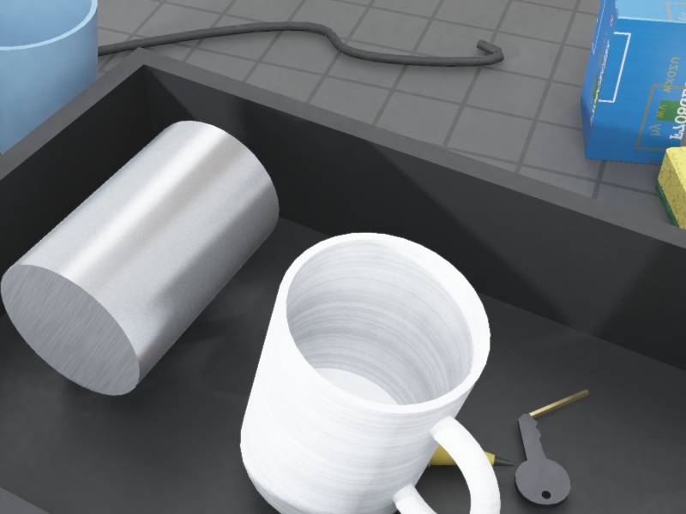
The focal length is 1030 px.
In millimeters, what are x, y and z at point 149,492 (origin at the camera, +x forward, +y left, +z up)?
(437, 82, -100)

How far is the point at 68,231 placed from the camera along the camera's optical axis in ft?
1.358

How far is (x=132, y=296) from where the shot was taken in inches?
15.84

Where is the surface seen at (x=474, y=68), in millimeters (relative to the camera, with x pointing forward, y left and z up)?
(678, -87, 124)

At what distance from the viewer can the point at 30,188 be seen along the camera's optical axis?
1.619 feet

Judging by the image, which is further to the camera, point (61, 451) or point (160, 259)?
point (61, 451)

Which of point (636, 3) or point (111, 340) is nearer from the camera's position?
point (111, 340)

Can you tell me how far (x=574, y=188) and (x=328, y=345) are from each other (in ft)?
0.732

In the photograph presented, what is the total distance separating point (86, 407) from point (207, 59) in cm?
29.2

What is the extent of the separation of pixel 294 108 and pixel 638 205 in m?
0.207

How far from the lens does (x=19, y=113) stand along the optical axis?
55.7 cm

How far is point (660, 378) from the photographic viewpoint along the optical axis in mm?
487

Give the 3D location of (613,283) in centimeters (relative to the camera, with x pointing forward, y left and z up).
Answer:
(47.8, -12.6, -1.2)

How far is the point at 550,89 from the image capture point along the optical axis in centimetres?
66.3

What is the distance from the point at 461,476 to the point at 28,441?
191mm

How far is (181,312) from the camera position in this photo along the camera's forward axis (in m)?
0.425

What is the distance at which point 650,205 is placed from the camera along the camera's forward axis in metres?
0.582

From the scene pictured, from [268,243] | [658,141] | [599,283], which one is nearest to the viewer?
[599,283]

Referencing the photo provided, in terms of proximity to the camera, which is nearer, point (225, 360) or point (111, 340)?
point (111, 340)

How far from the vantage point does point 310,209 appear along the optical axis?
0.549 metres

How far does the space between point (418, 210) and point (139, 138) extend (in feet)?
0.535

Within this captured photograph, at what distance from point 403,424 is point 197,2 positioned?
0.474 m

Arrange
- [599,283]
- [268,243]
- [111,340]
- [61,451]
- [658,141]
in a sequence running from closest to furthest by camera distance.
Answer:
[111,340] < [61,451] < [599,283] < [268,243] < [658,141]
